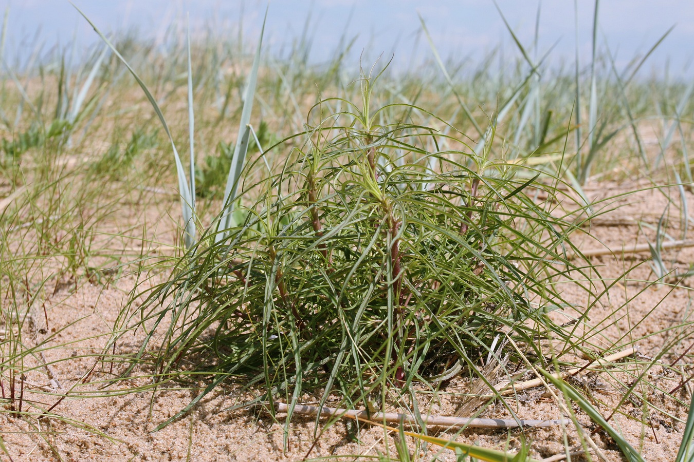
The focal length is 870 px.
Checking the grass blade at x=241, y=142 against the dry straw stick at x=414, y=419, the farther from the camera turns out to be the grass blade.
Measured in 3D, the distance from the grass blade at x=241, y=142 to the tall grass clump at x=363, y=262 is 21 centimetres.
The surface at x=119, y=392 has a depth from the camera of 70 centimetres.
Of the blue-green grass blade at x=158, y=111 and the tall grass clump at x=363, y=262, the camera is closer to the tall grass clump.
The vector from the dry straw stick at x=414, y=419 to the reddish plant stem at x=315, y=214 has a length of 17 centimetres.
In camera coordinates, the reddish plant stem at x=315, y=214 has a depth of 66 centimetres.
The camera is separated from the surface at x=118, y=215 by 113 centimetres.
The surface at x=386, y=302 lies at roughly 68 centimetres from the camera.
